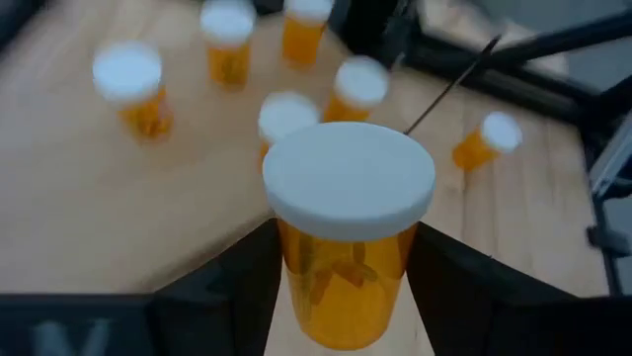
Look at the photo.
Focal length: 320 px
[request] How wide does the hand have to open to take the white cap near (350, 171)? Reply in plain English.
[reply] 0.042 metres wide.
